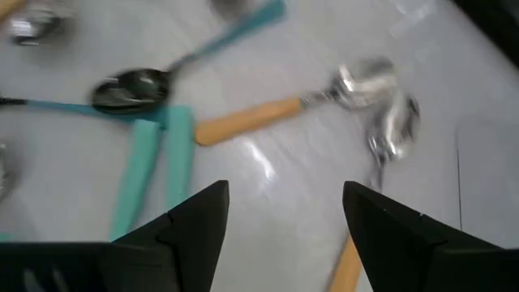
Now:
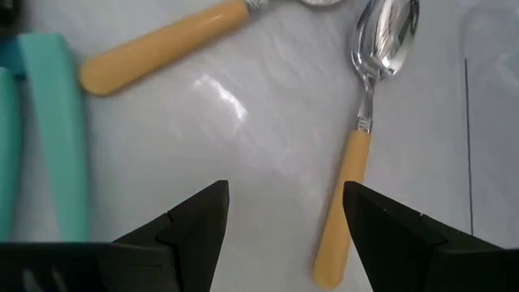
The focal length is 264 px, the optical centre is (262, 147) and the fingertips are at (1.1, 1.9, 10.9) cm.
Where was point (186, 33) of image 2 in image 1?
[261, 115]
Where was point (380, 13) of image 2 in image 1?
[391, 115]
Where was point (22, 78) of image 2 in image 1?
[163, 128]
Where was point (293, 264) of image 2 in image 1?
out of view
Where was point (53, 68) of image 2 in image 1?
[182, 125]
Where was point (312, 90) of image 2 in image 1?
[339, 162]
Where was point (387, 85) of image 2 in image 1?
[395, 166]
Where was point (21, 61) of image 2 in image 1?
[165, 119]
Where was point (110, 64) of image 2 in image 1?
[212, 127]
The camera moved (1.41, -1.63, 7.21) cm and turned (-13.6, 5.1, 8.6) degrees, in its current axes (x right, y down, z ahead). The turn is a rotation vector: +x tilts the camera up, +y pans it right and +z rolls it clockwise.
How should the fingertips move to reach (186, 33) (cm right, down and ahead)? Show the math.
In image 1: (261, 115)
Lens distortion: small
With the camera's turn undone = (261, 115) rotated by (13.6, -5.1, -8.6) degrees = (227, 50)
Shift in x = 227 - 186 = 41 px
Pixels from centre = 227 - 262 = -35 px
Depth = (focal length * move right - pixels from centre * move ahead) / shift = (264 * 1.41 - (-35) * 7.21) / 41 = (372.24 - (-252.35)) / 41 = 624.59 / 41 = 15.2 cm
Right of the camera = (x - centre x) * depth / focal length = (186 - 262) * 15.2 / 264 = -4.4 cm
Down from the camera = (y - centre y) * depth / focal length = (33 - 147) * 15.2 / 264 = -6.6 cm
From the fingertips = (right, down, depth) - fingertips = (-4.4, -6.6, 15.2) - (1.1, 1.9, 10.9) = (-5.5, -8.5, 4.3) cm
Would closing now pinch that exact spot? no
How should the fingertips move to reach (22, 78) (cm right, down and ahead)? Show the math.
In image 1: (163, 128)
Lens distortion: small
With the camera's turn undone = (163, 128) rotated by (13.6, -5.1, -8.6) degrees = (124, 79)
Shift in x = 124 - 22 = 102 px
Pixels from centre = 124 - 262 = -138 px
Depth = (focal length * move right - pixels from centre * move ahead) / shift = (264 * 1.41 - (-138) * 7.21) / 102 = (372.24 - (-994.98)) / 102 = 1367.22 / 102 = 13.4 cm
Right of the camera ≈ -12.4 cm
Down from the camera ≈ -3.6 cm
From the fingertips = (right, down, depth) - fingertips = (-12.4, -3.6, 13.4) - (1.1, 1.9, 10.9) = (-13.5, -5.5, 2.5) cm
Would closing now pinch that exact spot? no
